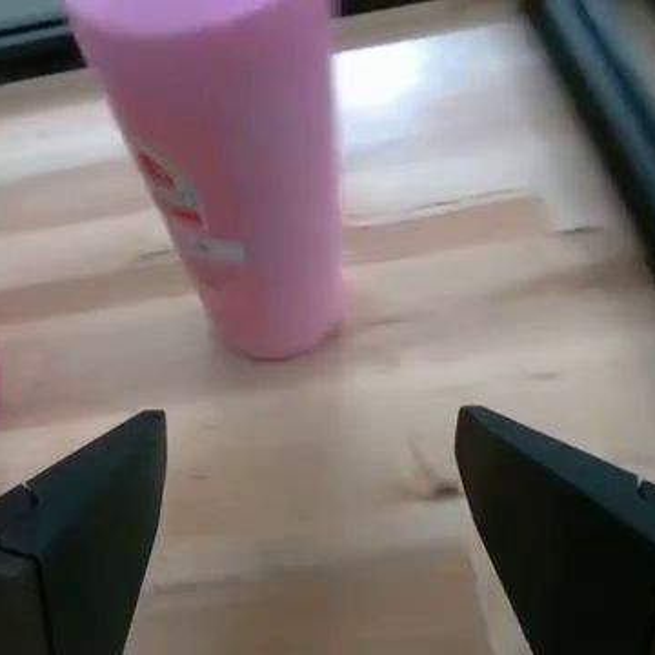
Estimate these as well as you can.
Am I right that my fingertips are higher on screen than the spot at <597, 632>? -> yes
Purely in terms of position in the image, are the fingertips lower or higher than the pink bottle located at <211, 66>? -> lower
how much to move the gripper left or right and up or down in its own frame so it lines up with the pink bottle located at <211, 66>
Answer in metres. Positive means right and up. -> [-0.021, 0.063]
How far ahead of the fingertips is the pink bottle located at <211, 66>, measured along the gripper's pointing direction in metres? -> 0.022
